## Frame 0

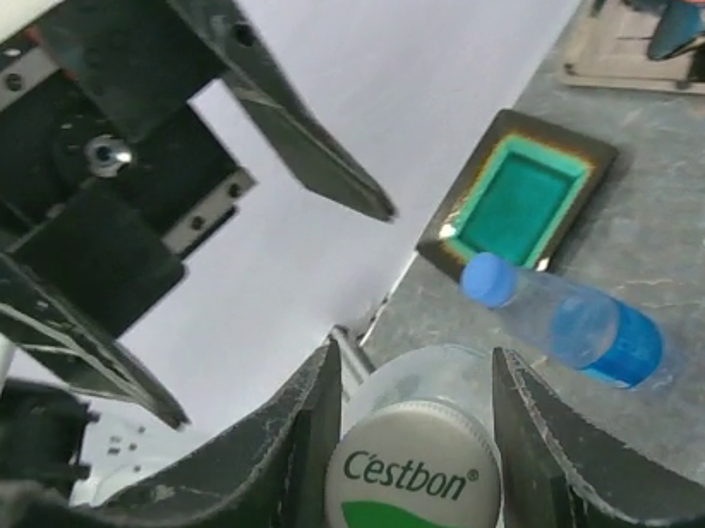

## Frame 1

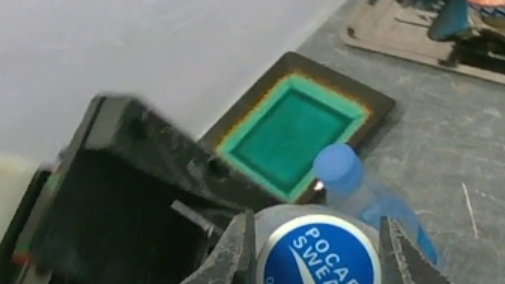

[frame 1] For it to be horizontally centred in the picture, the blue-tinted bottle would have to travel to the left.
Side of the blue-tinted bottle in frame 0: right.
